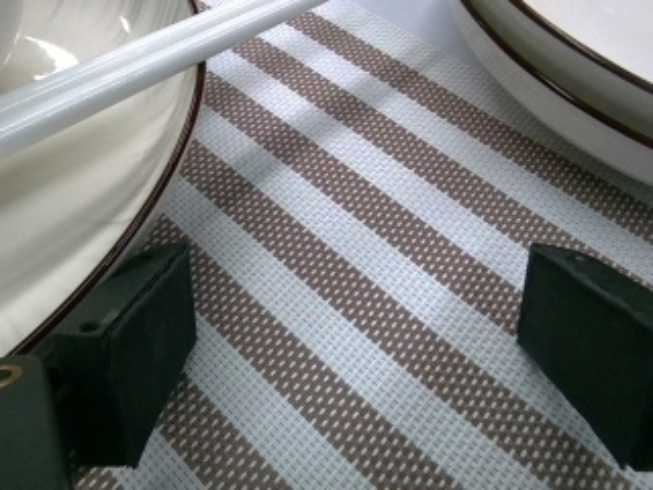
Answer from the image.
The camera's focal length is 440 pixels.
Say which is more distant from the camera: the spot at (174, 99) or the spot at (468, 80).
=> spot at (468, 80)
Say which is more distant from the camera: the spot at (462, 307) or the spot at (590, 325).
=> spot at (462, 307)
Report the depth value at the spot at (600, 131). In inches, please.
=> 3.8
